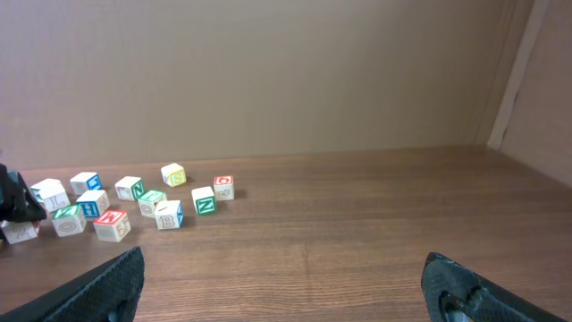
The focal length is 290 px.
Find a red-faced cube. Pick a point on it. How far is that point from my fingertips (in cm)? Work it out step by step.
Where the fingertips would meet: pixel (282, 266), depth ≈ 9.5 cm
Red-faced cube: pixel (112, 226), depth ≈ 38.0 cm
Ahead = object depth - fingertip depth = 38.0 - 9.5 = 28.5 cm
Right of the fingertips ≈ -22.6 cm
Down from the fingertips ≈ 5.3 cm
Total distance = √(ahead² + right² + down²) = √(28.5² + (-22.6)² + 5.3²) = 36.8 cm
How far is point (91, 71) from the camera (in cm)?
53.3
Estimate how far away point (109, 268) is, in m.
0.078
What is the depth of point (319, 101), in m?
0.598
